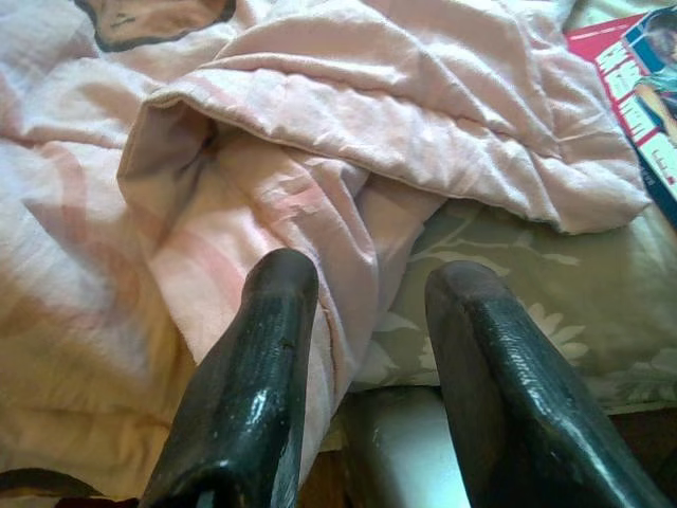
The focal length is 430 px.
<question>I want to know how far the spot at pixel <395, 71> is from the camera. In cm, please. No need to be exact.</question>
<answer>approx. 22 cm</answer>
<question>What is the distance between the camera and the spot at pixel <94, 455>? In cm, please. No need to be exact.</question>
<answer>approx. 20 cm</answer>
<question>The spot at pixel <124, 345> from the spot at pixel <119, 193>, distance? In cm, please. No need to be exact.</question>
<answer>approx. 7 cm</answer>
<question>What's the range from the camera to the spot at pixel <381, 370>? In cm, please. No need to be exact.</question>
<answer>approx. 25 cm</answer>
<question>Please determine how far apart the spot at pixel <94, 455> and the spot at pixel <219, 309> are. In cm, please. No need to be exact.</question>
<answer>approx. 11 cm</answer>
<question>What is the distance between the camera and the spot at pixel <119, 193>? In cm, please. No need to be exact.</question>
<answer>approx. 20 cm</answer>
